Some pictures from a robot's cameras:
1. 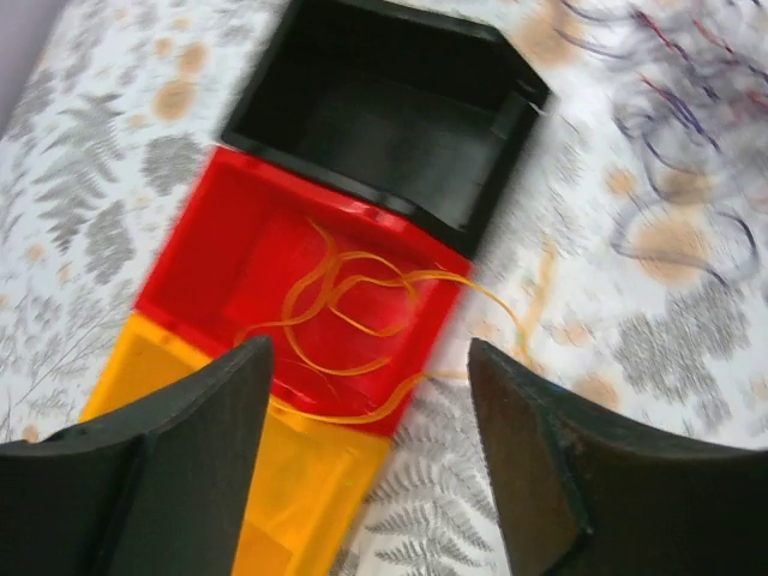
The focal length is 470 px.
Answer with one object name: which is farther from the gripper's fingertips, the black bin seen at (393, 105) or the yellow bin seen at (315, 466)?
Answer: black bin
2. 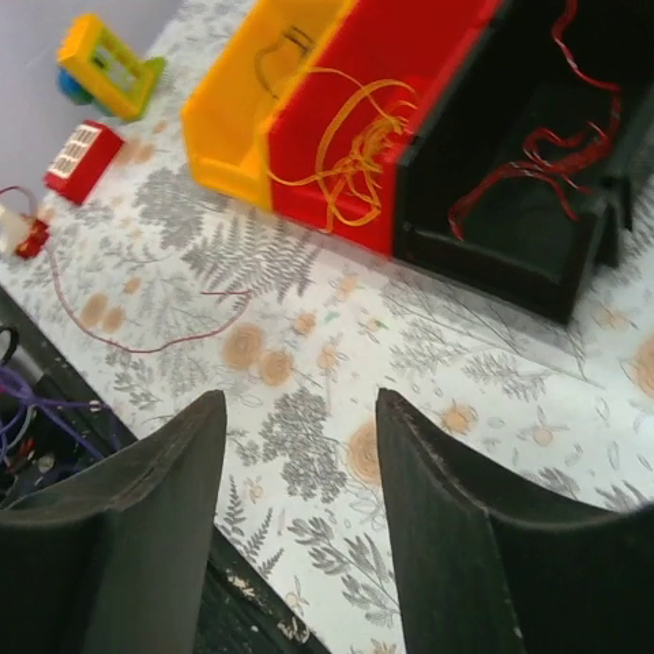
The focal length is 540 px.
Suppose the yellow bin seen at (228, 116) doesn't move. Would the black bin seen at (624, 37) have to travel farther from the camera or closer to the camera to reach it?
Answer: farther
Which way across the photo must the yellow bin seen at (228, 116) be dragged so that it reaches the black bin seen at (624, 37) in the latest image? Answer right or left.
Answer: right
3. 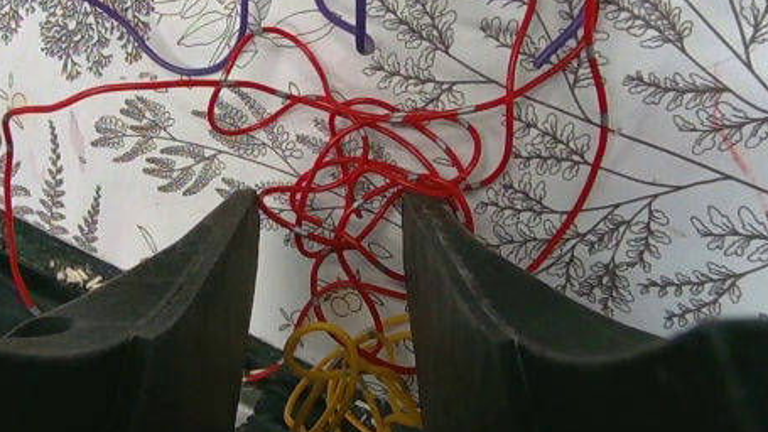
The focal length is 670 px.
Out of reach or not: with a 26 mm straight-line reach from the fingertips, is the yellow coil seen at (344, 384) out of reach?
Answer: yep
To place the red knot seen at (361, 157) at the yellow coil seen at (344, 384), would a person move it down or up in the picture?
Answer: down
